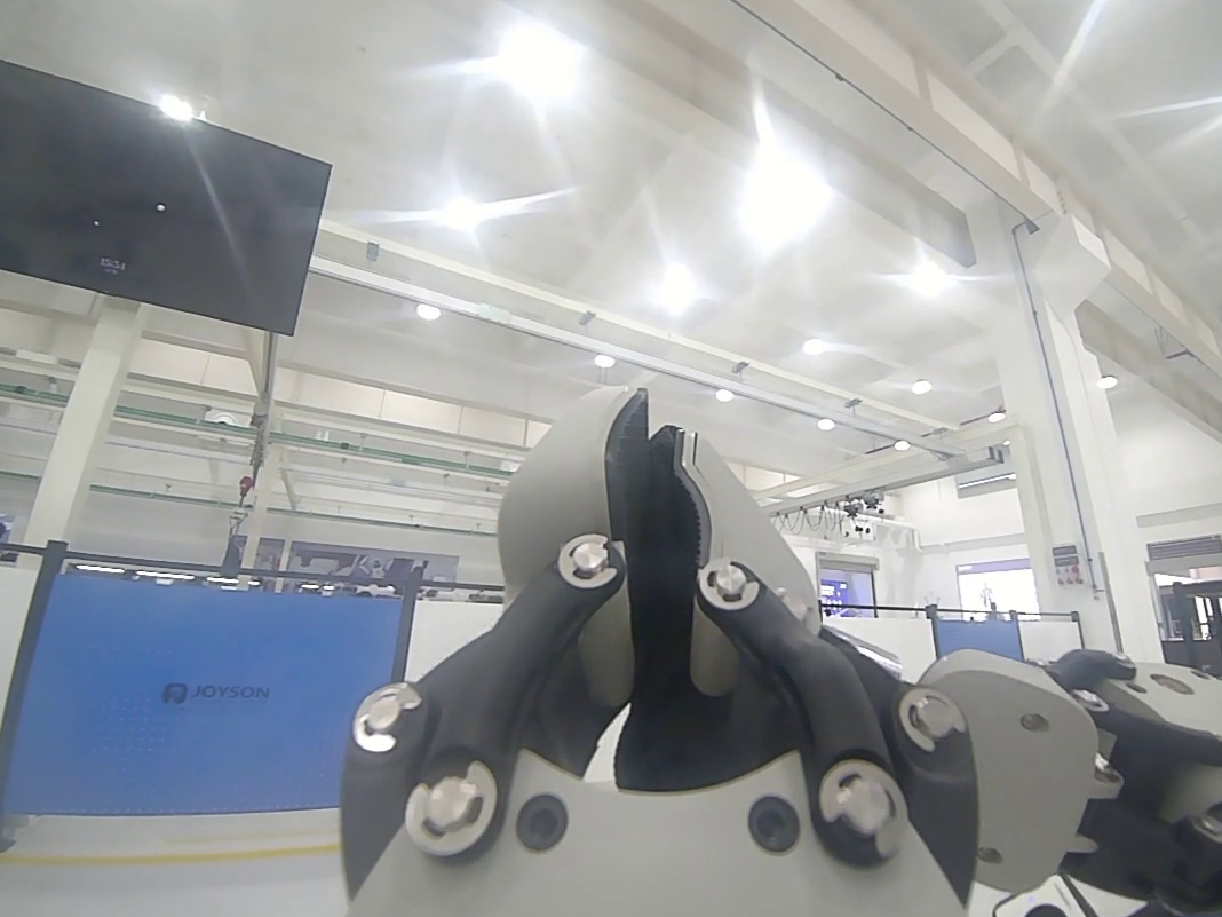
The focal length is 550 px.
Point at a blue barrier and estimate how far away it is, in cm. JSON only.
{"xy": [174, 697], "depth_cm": 219.2}
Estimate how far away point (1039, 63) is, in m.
4.284
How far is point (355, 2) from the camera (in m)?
3.686
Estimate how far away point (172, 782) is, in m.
2.131
